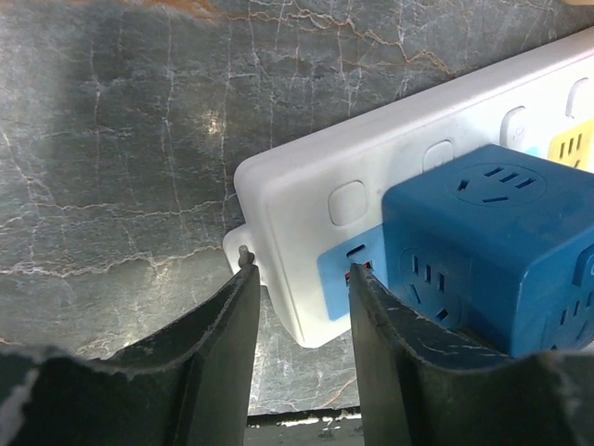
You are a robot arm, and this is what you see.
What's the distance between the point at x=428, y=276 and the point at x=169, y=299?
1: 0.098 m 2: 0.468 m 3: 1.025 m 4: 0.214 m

1

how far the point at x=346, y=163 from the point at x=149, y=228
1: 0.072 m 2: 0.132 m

1

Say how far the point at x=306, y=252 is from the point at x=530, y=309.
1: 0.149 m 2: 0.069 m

2

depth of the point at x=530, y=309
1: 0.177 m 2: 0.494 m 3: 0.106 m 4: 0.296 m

3

